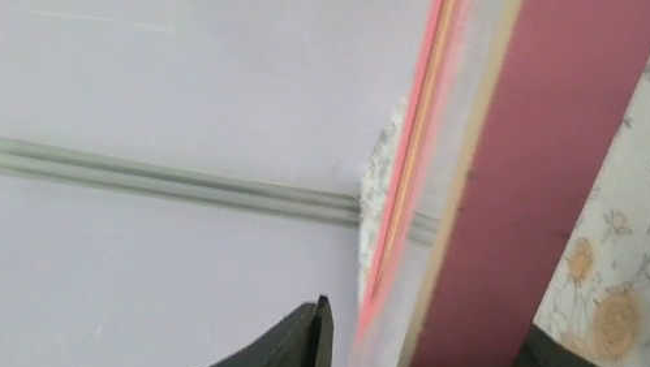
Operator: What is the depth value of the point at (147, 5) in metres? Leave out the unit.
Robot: 0.547
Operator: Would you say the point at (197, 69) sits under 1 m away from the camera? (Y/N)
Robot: Y
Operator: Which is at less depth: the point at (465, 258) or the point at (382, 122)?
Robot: point at (465, 258)
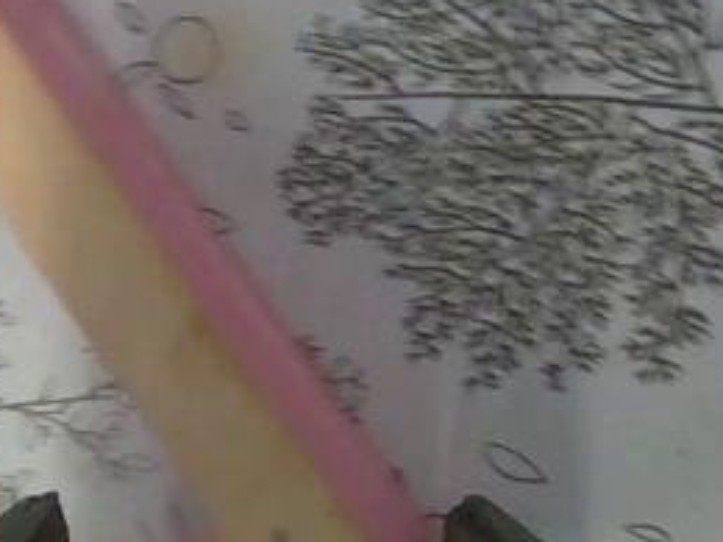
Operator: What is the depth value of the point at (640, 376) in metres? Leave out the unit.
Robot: 0.145
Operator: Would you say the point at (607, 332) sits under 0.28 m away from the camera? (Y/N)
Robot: Y
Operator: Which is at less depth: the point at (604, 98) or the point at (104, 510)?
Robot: point at (604, 98)
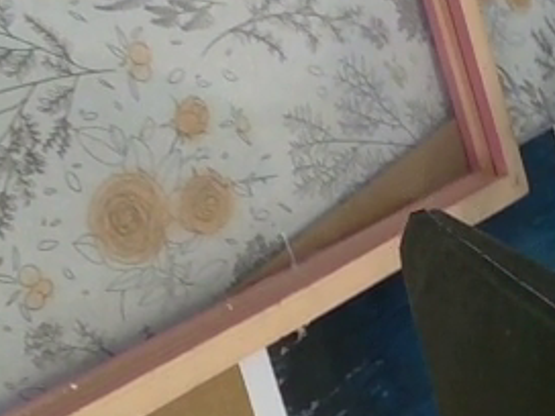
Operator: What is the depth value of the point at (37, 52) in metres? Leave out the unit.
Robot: 0.343
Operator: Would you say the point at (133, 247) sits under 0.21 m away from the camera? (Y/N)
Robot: N
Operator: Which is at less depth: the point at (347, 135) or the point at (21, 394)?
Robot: point at (21, 394)
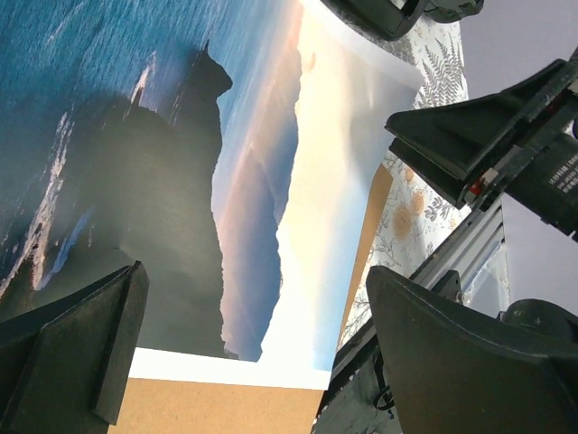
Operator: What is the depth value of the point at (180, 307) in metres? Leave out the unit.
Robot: 0.228
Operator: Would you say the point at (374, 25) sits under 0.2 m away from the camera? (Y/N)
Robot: N
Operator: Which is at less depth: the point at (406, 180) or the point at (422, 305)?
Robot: point at (422, 305)
